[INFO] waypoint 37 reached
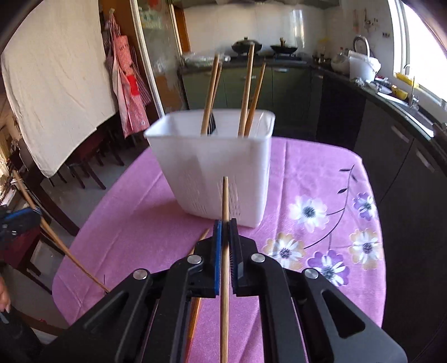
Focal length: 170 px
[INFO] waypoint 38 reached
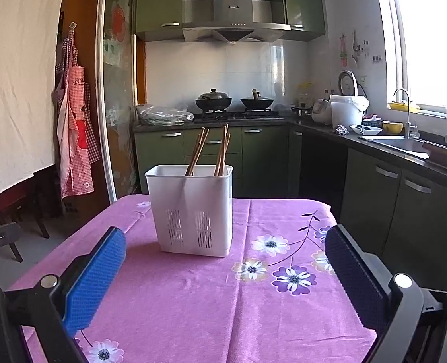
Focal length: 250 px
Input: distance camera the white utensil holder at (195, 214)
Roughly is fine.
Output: The white utensil holder at (195, 214) appears at a camera distance of 0.41 m.
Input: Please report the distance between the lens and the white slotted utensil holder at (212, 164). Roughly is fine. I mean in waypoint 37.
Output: The photo places the white slotted utensil holder at (212, 164) at a depth of 0.18 m.
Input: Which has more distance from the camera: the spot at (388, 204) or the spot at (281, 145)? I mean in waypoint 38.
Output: Of the pair the spot at (281, 145) and the spot at (388, 204), the one farther out is the spot at (281, 145).
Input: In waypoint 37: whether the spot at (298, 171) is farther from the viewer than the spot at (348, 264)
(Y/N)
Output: Y
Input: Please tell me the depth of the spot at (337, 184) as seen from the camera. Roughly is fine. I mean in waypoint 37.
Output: The range from the camera to the spot at (337, 184) is 0.28 m.
